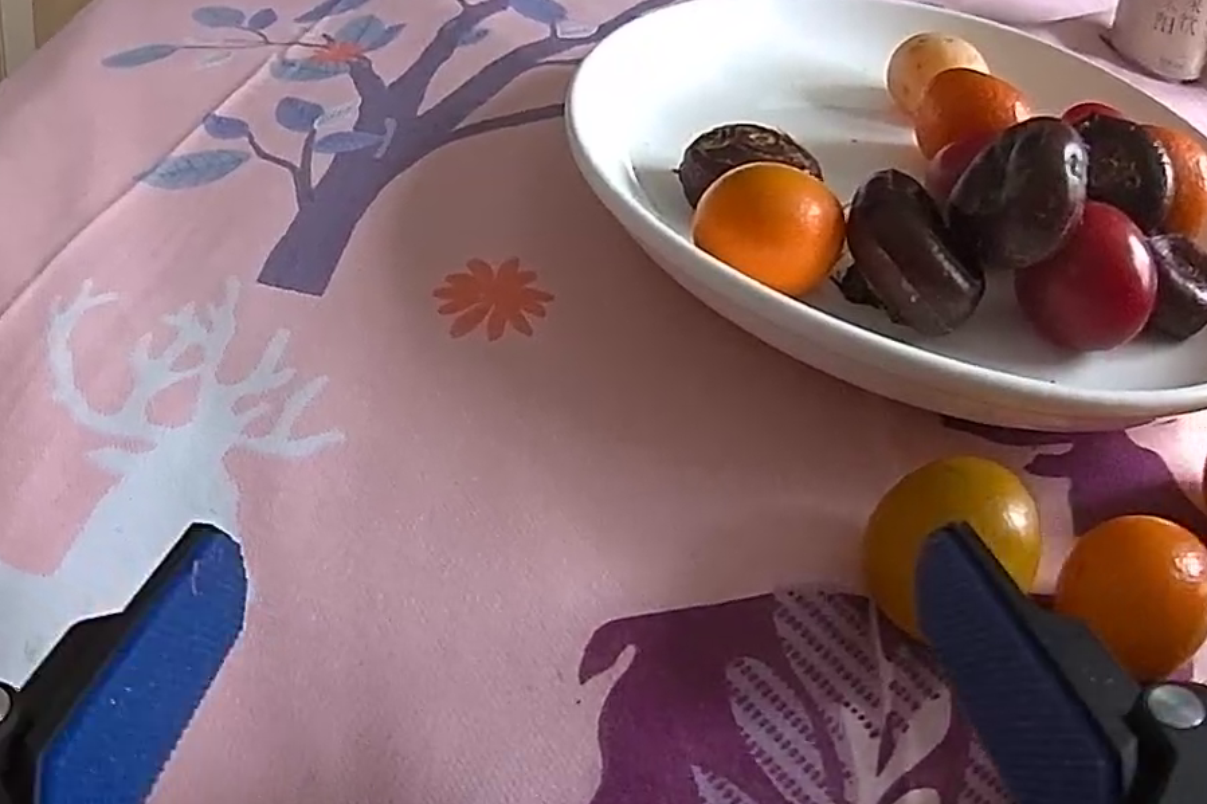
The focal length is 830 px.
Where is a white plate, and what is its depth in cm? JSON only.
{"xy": [794, 59], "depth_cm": 32.7}
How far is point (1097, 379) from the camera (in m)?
0.19
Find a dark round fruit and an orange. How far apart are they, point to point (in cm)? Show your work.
Dark round fruit: pixel (720, 144), depth ≈ 23.8 cm
Orange: pixel (1137, 580), depth ≈ 12.3 cm
Offset in the image plane ≈ 11.8 cm
Depth offset = 23.8 − 12.3 = 11.5 cm
Straight-line distance = √(offset in the image plane² + depth offset²) = √(11.8² + 11.5²) = 16.5 cm
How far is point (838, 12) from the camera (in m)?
0.34
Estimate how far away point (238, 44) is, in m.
0.38
